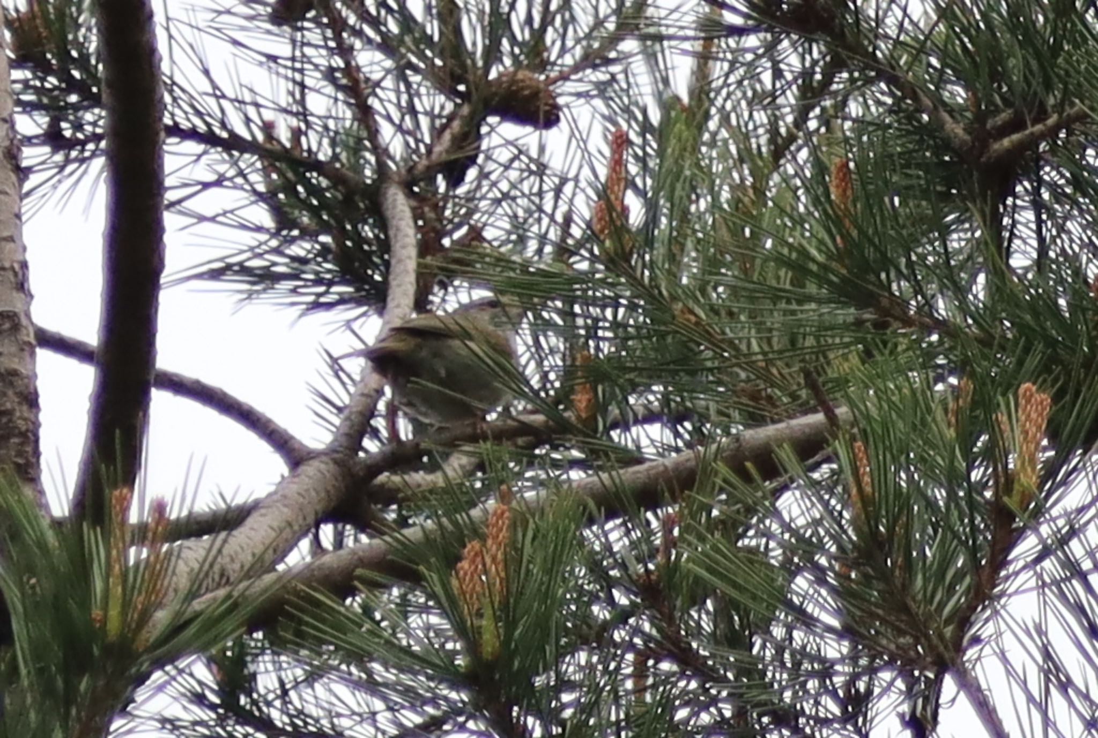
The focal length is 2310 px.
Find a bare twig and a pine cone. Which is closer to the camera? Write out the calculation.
Bare twig: pixel (197, 395), depth ≈ 119.7 cm
Pine cone: pixel (521, 100), depth ≈ 141.8 cm
Compare the depths: 119.7 < 141.8
Answer: bare twig
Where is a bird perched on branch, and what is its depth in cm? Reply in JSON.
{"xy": [450, 361], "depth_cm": 157.3}
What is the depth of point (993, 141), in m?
1.06
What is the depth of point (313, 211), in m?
1.42
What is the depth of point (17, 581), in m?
0.82
